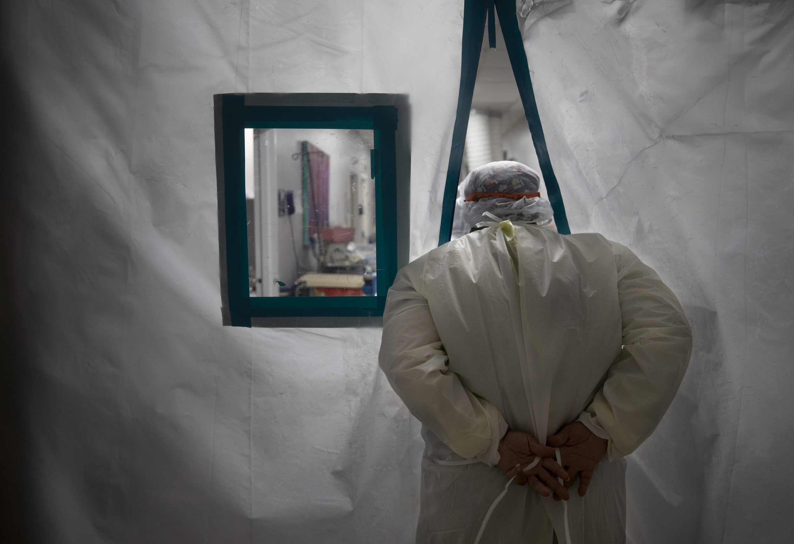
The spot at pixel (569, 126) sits 1.3 m from the camera.
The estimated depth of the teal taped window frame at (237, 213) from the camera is 1.3 m.
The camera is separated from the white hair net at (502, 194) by 1.2 m.
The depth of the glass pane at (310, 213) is 1.3 m.
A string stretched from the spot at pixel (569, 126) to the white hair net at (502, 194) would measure 0.2 m.
